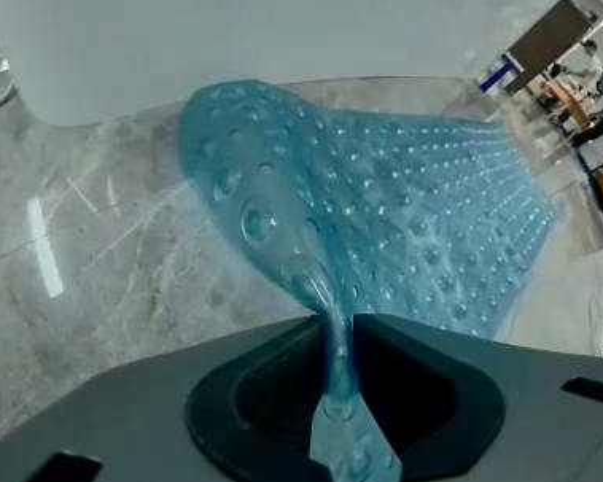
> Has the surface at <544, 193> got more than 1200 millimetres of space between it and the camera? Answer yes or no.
No
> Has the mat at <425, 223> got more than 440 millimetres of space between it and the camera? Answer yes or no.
No
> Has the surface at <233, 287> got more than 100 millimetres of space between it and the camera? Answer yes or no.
Yes
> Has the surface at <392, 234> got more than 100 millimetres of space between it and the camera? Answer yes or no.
Yes
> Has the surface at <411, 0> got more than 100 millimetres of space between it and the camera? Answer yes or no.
Yes
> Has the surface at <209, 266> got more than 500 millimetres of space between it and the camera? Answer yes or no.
No
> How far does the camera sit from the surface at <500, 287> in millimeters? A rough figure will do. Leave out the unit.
314
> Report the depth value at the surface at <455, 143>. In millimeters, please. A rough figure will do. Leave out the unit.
409
